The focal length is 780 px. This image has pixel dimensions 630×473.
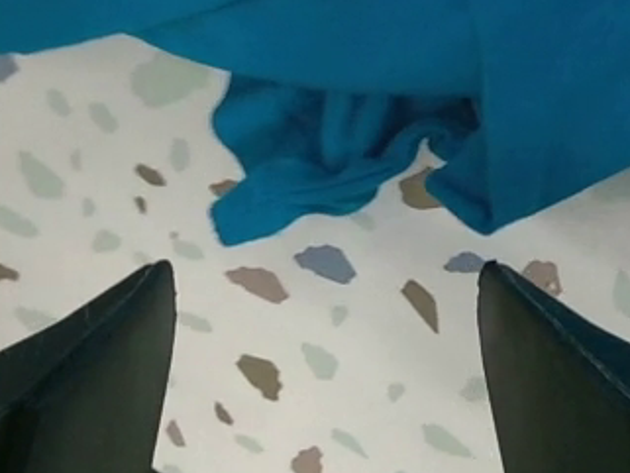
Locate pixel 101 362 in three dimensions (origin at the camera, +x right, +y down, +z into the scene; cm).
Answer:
(-2.8, 1.6, 10.3)

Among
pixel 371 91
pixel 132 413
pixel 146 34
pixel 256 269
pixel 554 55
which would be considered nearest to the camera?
pixel 132 413

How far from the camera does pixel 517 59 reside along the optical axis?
0.150m

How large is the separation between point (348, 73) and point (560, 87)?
0.046 m

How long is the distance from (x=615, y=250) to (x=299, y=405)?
0.398ft

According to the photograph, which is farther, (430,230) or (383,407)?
(383,407)

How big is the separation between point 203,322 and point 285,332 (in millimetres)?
31

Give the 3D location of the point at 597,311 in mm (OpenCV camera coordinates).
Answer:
(75, 20, 204)

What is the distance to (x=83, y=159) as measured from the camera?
248 mm

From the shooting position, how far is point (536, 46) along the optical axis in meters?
0.147

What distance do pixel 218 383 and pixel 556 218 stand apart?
0.137 meters

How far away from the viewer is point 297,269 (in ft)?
0.776

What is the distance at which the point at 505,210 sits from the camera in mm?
156

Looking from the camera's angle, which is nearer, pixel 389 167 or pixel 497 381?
pixel 497 381

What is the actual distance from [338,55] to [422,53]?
1.9cm

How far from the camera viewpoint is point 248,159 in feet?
0.637

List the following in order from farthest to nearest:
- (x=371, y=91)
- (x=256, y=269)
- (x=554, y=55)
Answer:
1. (x=256, y=269)
2. (x=371, y=91)
3. (x=554, y=55)

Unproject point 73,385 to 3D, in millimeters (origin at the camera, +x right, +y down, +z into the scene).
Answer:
(-28, 17, 93)

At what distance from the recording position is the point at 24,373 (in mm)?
92

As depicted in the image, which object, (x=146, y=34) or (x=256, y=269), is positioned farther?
(x=256, y=269)

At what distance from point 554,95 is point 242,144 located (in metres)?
0.080

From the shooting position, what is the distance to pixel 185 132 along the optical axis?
227mm

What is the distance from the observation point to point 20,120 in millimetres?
250
